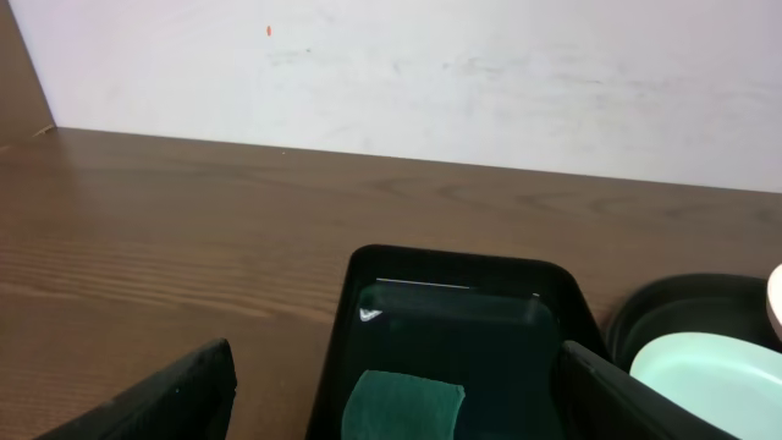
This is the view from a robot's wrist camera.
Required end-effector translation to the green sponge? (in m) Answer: 0.006 m to the right, then 0.127 m down, then 0.088 m forward
